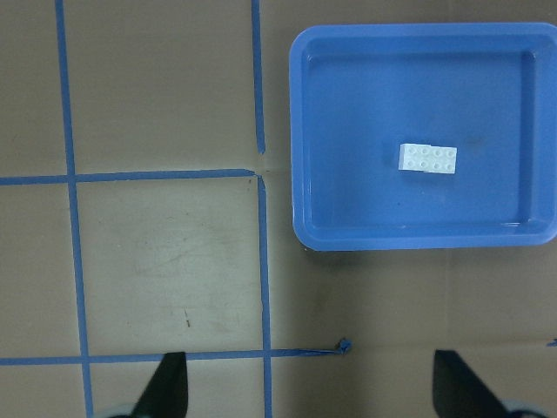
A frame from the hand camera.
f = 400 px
[request] Could you estimate how far the point at (380,170) is from the camera?
A. 31.9 inches
B. 50.5 inches
C. 20.2 inches
D. 79.9 inches
[reply] C
[request] In the actual world, the point at (364,257) is how far from the point at (252,49)?
A. 11.7 inches
B. 5.7 inches
[reply] A
[request] Depth of the point at (364,257) from the viewer?
A. 13.3 inches
B. 31.7 inches
C. 20.6 inches
D. 48.9 inches
[reply] C
